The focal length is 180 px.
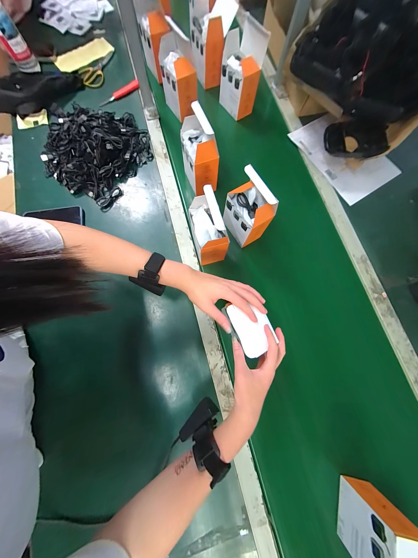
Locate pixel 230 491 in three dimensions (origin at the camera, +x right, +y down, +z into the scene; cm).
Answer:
(4.2, 42.4, 36.5)

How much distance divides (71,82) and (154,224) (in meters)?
0.578

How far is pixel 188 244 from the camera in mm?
482

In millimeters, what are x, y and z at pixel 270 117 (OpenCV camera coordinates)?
(215, -560, 634)

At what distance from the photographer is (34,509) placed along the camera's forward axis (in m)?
0.225

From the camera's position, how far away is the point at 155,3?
0.482m

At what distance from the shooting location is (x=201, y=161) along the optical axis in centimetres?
41.9

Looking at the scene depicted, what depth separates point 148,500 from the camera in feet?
0.797

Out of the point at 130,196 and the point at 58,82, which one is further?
the point at 58,82

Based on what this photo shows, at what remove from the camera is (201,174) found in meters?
0.448

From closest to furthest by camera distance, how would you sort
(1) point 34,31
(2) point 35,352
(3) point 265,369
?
(3) point 265,369 < (2) point 35,352 < (1) point 34,31

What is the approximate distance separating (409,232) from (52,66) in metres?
1.235

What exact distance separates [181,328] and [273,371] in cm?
24.9

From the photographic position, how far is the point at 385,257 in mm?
503

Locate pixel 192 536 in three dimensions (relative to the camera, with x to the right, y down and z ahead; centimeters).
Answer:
(-3.1, 49.1, 34.9)

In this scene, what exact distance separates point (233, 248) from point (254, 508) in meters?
0.559

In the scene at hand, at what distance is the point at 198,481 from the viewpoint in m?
0.243

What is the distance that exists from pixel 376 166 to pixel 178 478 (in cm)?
89.1

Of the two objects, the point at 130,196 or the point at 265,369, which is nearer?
the point at 265,369

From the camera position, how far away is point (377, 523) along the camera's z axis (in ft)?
0.976

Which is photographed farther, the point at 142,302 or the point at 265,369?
the point at 142,302

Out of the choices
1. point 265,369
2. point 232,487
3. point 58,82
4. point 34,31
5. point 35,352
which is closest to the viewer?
point 265,369

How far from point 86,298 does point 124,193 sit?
304 millimetres
